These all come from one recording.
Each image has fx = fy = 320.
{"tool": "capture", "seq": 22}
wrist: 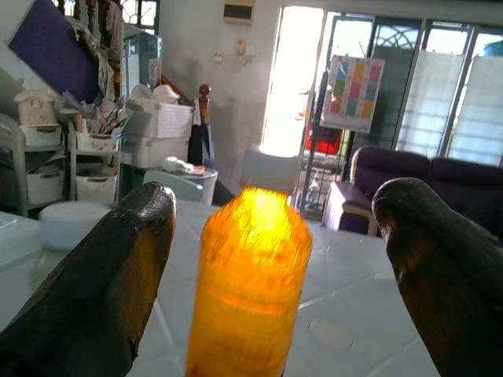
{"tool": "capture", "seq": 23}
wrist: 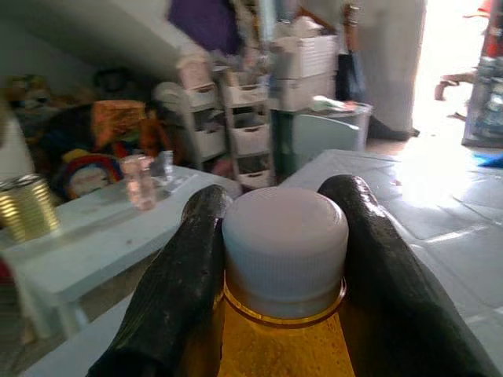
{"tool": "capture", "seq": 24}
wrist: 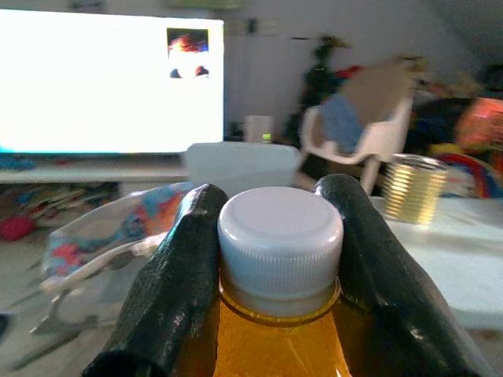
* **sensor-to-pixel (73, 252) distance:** 107.8 centimetres.
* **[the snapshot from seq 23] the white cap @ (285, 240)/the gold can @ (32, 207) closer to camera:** The white cap.
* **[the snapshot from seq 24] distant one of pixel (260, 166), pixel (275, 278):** Pixel (260, 166).
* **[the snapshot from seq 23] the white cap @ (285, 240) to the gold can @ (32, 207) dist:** 112.1 centimetres.
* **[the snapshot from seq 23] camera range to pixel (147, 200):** 107.2 centimetres.
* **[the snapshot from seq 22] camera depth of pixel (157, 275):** 8.3 centimetres.
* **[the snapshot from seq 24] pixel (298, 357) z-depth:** 7.3 centimetres.
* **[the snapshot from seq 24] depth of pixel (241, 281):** 6.7 centimetres.
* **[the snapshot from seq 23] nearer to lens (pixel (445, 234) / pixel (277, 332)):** Pixel (277, 332).
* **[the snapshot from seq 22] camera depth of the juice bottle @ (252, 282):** 12.6 centimetres.
